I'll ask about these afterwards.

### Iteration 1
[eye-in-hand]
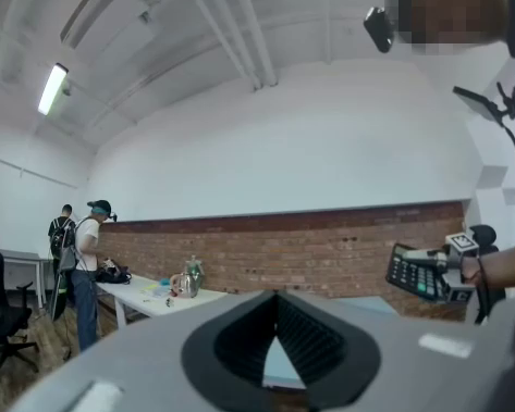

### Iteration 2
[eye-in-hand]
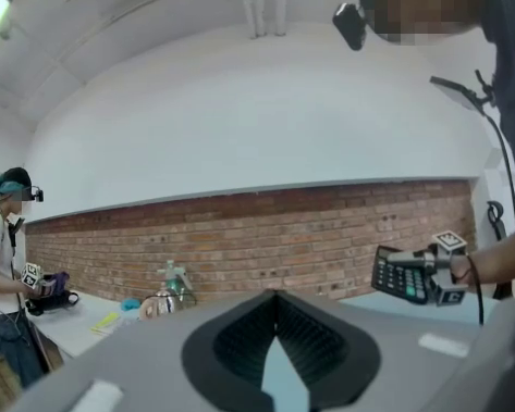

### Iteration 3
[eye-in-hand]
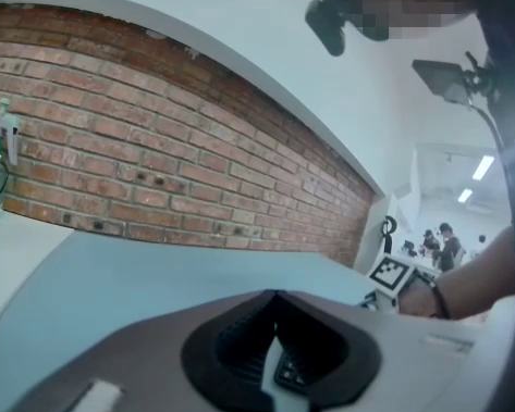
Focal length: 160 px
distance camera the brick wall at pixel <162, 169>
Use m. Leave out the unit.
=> 0.49
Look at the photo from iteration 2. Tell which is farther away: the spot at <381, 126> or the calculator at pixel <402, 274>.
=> spot at <381, 126>
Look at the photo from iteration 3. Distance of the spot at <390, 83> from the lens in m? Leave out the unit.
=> 1.02
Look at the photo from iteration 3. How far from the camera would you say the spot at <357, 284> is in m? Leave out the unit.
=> 0.63
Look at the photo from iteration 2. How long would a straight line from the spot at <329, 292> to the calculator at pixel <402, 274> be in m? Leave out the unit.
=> 0.61
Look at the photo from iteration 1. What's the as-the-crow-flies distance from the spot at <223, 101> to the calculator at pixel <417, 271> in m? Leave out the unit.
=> 2.03
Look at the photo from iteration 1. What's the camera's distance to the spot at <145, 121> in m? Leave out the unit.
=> 2.14
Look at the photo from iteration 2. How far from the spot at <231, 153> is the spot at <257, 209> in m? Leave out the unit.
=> 0.33
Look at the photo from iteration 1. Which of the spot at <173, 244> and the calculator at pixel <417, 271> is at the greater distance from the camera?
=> spot at <173, 244>
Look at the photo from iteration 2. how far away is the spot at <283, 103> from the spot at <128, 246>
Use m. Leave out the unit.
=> 1.32
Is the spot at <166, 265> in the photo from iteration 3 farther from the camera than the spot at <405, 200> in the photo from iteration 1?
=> No.
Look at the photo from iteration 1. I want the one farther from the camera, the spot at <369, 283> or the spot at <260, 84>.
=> spot at <260, 84>
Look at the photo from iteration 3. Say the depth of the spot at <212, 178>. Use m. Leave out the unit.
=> 0.58
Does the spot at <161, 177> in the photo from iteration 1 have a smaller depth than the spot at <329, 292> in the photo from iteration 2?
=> No.
